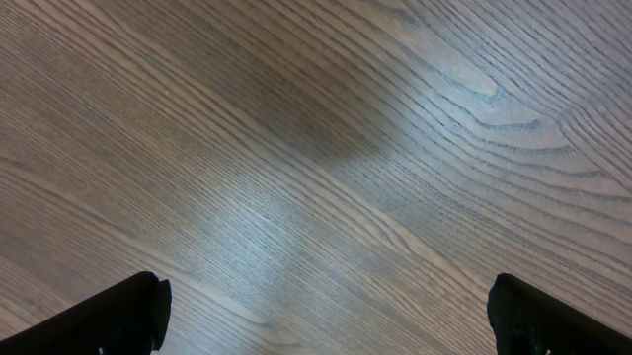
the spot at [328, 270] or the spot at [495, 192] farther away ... spot at [328, 270]
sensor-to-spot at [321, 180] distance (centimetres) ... 26
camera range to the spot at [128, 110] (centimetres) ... 26
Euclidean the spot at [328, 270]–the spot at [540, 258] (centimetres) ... 17
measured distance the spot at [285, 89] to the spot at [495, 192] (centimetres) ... 18
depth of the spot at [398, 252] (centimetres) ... 27
